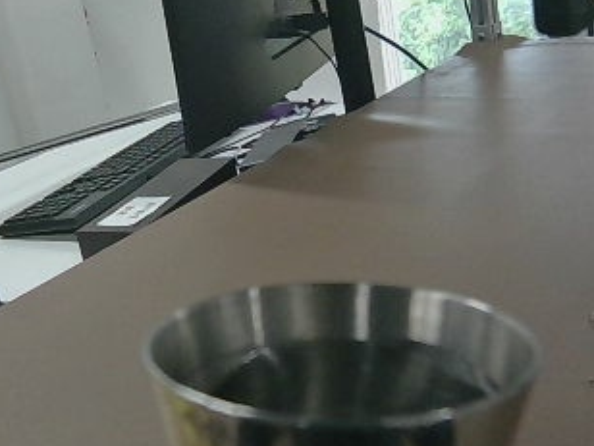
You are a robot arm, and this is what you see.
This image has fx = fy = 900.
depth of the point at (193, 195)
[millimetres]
1001 millimeters.

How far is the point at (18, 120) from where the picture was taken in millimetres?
2559 millimeters.

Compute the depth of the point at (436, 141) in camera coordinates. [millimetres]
912 millimeters.

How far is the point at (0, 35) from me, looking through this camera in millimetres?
2455 millimeters.

